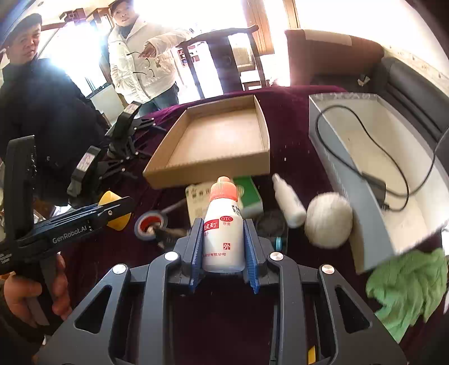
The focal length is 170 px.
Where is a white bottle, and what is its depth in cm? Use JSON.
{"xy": [223, 250], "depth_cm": 9.3}
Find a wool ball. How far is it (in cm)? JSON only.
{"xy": [328, 227], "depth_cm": 16.7}
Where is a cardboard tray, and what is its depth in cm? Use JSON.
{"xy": [219, 138], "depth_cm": 38.2}
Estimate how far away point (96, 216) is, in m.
0.14
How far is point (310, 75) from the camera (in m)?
1.08
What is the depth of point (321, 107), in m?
0.27
